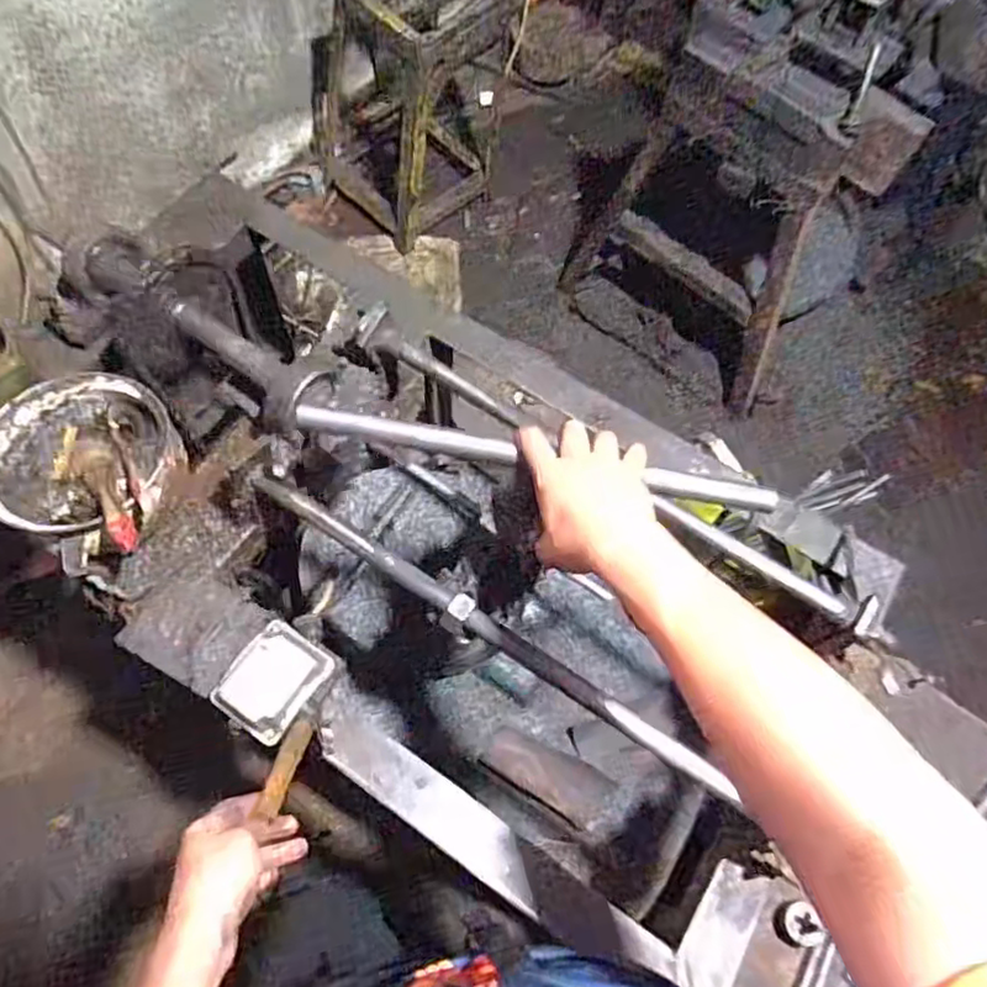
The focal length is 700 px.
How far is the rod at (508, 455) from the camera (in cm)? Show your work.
Edge pixels: (295, 413), (778, 503)
Actual size ≈ 38.5 cm
Size in the image = sqrt((778 - 295)^2 + (503 - 413)^2) = 491 px
Distance from the camera = focal length * actual size / size in the image = 700 * 38.5 / 491 = 54.9 cm
